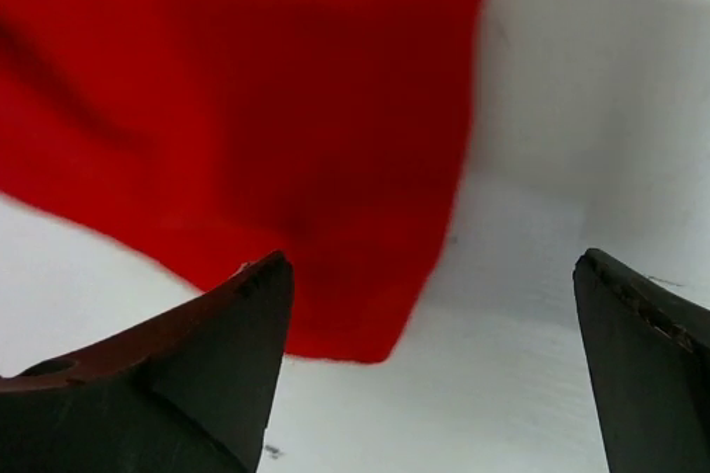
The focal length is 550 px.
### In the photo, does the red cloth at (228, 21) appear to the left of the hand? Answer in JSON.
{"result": true}

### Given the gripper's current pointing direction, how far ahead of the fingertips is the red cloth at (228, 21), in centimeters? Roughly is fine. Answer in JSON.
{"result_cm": 6}

